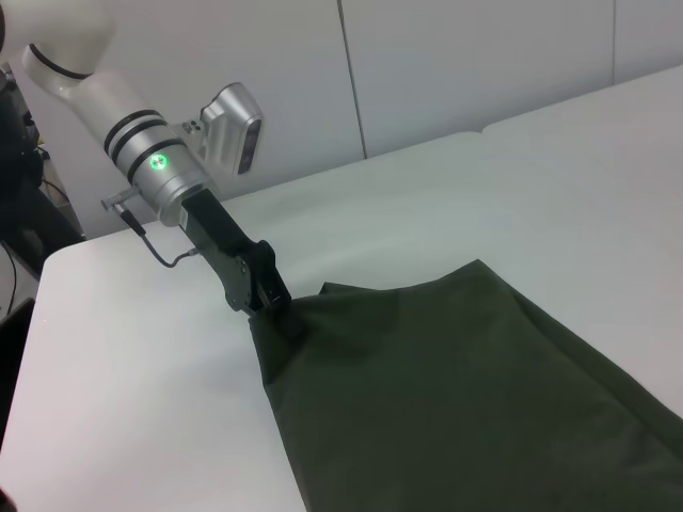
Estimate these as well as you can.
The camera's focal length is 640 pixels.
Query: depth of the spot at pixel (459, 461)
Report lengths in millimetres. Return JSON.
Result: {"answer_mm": 423}
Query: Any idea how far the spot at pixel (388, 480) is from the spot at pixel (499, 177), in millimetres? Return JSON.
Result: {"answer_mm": 454}
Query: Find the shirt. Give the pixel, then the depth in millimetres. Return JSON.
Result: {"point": [460, 394], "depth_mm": 473}
